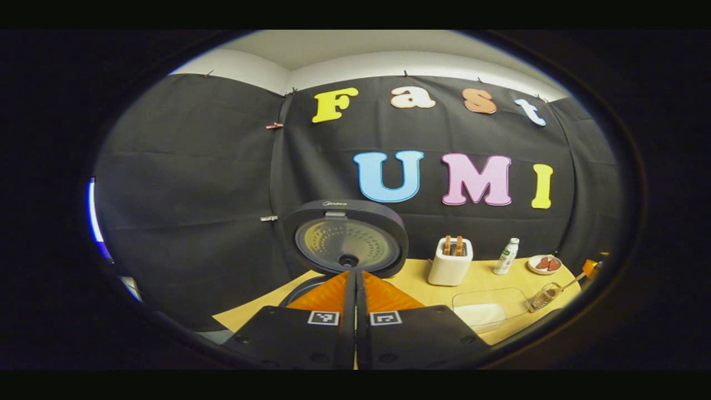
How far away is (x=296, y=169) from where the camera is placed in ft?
3.225

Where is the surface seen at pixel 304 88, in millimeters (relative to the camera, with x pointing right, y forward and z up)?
(-337, 915, 898)

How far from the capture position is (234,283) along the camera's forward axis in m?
0.793

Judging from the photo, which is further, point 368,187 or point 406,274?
point 368,187

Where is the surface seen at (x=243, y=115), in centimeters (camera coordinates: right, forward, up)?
(-66.6, 77.5, 61.5)

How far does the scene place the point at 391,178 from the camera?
2.733ft

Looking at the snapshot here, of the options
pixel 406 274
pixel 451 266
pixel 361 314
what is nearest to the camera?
pixel 361 314

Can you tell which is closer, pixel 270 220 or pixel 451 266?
pixel 451 266

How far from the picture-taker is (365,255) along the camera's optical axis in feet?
1.125

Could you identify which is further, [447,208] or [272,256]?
[272,256]

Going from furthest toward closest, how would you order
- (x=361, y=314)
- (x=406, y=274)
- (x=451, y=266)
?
(x=406, y=274), (x=451, y=266), (x=361, y=314)

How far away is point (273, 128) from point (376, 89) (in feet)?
2.297

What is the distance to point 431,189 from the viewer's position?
77.6 centimetres

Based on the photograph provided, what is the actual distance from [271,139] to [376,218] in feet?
3.475

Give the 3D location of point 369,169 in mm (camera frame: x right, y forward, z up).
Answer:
(72, 856, 201)

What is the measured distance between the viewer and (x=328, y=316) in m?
0.066

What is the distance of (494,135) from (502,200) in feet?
1.187

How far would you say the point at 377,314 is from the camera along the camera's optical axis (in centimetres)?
6.9

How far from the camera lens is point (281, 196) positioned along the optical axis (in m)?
1.045

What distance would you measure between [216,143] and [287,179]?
51.6 cm

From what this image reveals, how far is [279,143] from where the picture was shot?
98.0cm

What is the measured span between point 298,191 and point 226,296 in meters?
0.896

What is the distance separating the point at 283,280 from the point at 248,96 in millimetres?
1464
